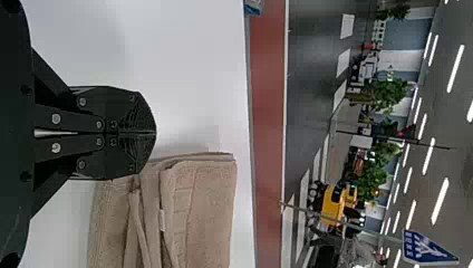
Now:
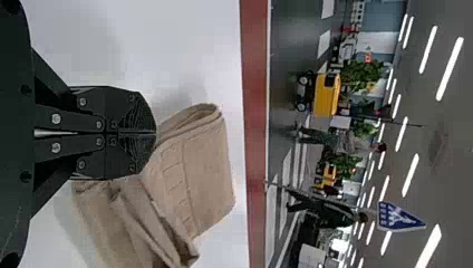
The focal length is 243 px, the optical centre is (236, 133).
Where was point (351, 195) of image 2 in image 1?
[375, 219]
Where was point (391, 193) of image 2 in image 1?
[418, 219]
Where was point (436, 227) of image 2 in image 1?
[472, 260]
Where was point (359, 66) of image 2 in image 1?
[381, 85]
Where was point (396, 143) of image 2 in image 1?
[423, 166]
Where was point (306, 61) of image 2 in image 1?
[324, 81]
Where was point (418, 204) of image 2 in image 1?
[450, 234]
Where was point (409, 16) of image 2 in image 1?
[434, 34]
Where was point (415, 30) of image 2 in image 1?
[441, 48]
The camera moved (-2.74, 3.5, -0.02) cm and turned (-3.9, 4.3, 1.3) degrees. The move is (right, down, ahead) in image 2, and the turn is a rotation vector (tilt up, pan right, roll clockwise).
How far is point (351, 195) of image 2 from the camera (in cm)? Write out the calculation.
In image 1: (375, 219)
Lens distortion: small
Without the rotation = (375, 219) rotated by (3.9, -4.3, -1.3) degrees = (351, 195)
Shift in x = 351 − 351 = 0 px, too small to triangulate
Depth by eye ≈ 1305.9 cm
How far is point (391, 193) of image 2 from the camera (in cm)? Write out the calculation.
In image 1: (418, 219)
Lens distortion: small
Without the rotation = (418, 219) rotated by (3.9, -4.3, -1.3) degrees = (389, 193)
Shift in x = 389 − 391 = -2 px, too small to triangulate
Depth by eye ≈ 768.3 cm
